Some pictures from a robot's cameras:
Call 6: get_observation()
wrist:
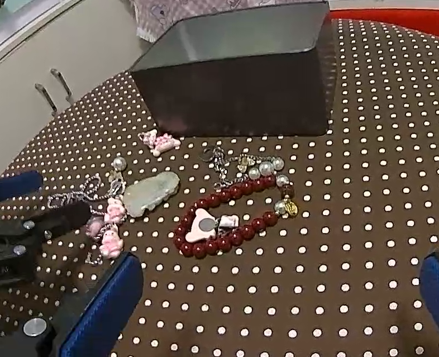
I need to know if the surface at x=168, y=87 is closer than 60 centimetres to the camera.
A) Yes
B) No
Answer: A) Yes
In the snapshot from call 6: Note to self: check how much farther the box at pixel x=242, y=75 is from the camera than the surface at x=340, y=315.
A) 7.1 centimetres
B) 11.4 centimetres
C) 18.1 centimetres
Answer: A) 7.1 centimetres
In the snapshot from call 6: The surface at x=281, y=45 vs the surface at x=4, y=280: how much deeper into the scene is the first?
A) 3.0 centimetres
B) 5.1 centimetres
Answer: B) 5.1 centimetres
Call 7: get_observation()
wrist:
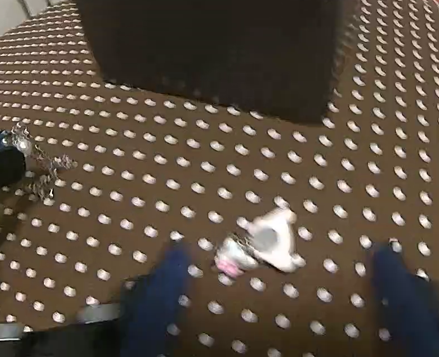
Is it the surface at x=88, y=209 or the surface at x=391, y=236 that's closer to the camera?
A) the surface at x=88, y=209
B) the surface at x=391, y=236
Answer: B) the surface at x=391, y=236
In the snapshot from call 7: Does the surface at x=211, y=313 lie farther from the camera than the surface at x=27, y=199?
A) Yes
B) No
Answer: B) No
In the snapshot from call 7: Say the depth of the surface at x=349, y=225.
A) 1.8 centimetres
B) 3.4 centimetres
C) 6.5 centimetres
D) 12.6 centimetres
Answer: D) 12.6 centimetres
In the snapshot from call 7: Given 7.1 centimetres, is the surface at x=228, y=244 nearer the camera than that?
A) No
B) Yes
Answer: A) No
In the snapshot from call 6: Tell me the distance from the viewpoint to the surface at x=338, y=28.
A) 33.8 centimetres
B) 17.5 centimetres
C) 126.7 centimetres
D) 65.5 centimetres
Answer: A) 33.8 centimetres
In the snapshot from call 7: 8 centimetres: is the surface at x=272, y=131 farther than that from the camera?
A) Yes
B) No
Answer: A) Yes
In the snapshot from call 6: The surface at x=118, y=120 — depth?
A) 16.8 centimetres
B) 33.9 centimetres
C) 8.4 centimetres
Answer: B) 33.9 centimetres
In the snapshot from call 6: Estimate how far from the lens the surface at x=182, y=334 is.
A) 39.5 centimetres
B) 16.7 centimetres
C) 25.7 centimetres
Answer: B) 16.7 centimetres
